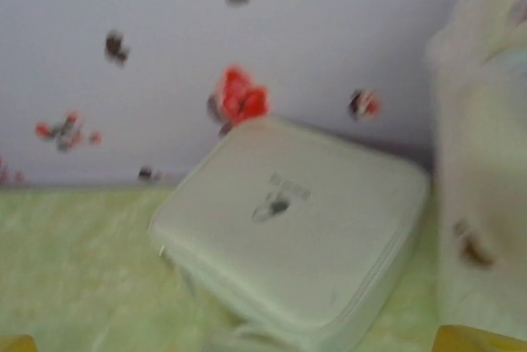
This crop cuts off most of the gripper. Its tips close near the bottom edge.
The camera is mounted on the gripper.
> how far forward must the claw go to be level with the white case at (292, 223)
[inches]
Looks like 11.5 inches.
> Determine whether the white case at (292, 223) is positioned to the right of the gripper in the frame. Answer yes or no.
Yes.
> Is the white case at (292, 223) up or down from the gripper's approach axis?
Move the gripper down.
